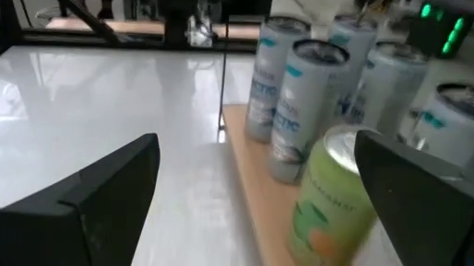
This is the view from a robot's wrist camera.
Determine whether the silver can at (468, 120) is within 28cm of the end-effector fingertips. Yep
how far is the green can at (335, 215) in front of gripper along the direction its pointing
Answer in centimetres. 8cm
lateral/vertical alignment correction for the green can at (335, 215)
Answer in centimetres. Right 7cm, then down 10cm
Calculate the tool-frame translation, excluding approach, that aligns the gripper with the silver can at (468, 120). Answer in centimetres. Right 16cm, then down 3cm
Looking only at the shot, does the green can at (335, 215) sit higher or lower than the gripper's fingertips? Lower
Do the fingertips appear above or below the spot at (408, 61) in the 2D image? Below
